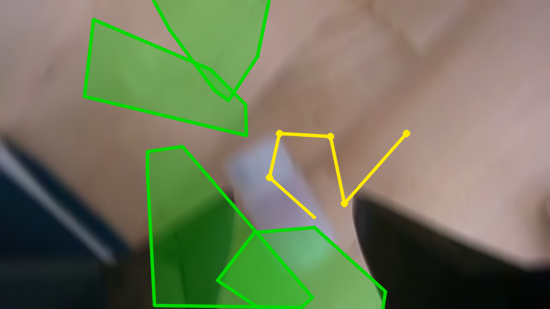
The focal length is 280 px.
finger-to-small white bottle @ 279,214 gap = 3.1 cm
